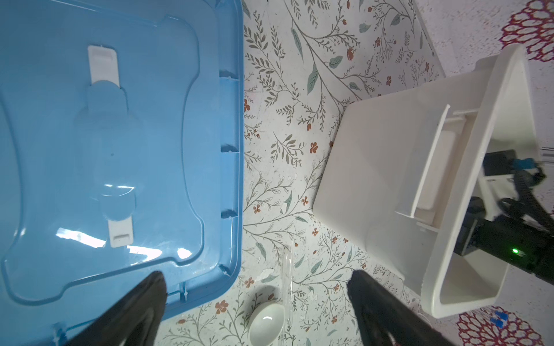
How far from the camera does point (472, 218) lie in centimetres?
28.1

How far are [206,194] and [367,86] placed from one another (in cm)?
31.8

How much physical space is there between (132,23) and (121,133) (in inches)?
3.49

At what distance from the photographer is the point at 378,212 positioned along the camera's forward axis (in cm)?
21.4

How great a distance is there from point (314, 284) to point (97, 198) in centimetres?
34.9

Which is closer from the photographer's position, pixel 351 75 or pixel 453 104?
pixel 453 104

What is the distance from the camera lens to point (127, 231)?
18.9 cm

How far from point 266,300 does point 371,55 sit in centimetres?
41.5

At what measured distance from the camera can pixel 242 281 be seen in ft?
0.901

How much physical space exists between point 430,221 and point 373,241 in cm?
5.9

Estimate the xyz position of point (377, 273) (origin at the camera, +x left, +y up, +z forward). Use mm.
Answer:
(-282, -230, 466)

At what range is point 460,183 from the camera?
15.7cm

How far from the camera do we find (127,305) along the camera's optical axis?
68mm

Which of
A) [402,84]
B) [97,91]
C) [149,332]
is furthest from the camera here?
[402,84]

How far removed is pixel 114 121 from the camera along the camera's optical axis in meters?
0.171

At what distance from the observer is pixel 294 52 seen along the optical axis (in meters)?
0.255

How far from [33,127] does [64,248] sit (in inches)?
3.83

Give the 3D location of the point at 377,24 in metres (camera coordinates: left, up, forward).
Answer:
(-0.196, 0.230, 0.324)

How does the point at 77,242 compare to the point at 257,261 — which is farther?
the point at 257,261

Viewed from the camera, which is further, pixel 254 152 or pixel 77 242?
pixel 254 152

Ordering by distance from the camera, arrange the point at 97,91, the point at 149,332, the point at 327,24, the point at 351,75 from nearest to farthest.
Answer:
the point at 149,332, the point at 97,91, the point at 327,24, the point at 351,75

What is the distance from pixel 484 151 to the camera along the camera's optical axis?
6.08 inches

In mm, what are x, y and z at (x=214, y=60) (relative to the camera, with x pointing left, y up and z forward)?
(48, 109, 204)
